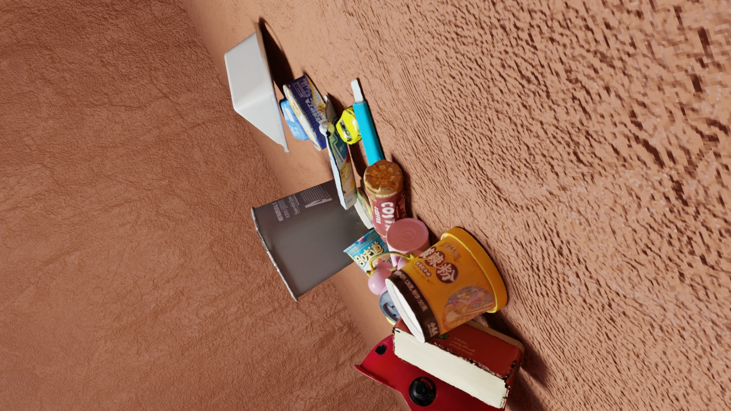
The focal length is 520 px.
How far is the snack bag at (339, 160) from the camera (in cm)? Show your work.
Endpoints: (325, 97), (355, 204)
Physical size ≈ 19.9 cm
Size in the image = √((355 − 325)² + (204 − 97)²) = 111 px
Distance = focal length × physical size ÷ size in the image = 520 × 19.9 ÷ 111 = 93.2 cm
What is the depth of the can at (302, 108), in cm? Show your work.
Endpoints: (289, 82), (326, 147)
Physical size ≈ 14.4 cm
Size in the image = √((326 − 289)² + (147 − 82)²) = 75 px
Distance = focal length × physical size ÷ size in the image = 520 × 14.4 ÷ 75 = 99.8 cm
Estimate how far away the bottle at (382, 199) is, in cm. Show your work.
Endpoints: (370, 165), (385, 240)
Physical size ≈ 12.1 cm
Size in the image = √((385 − 370)² + (240 − 165)²) = 76 px
Distance = focal length × physical size ÷ size in the image = 520 × 12.1 ÷ 76 = 82.8 cm
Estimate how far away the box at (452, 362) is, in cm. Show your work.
Endpoints: (395, 324), (514, 377)
Physical size ≈ 17.6 cm
Size in the image = √((514 − 395)² + (377 − 324)²) = 130 px
Distance = focal length × physical size ÷ size in the image = 520 × 17.6 ÷ 130 = 70.4 cm
